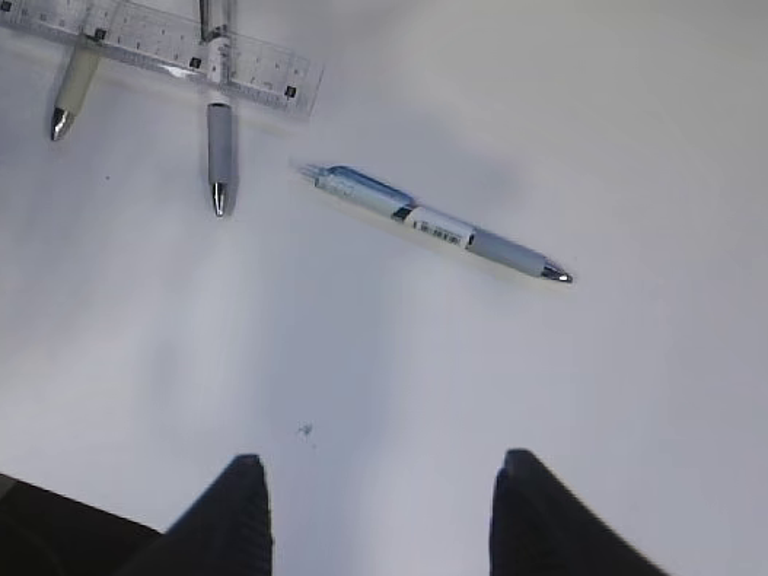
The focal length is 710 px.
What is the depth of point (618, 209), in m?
0.365
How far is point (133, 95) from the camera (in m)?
0.371
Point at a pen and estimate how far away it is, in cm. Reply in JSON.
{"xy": [341, 181], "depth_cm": 35.9}
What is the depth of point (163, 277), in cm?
36.7
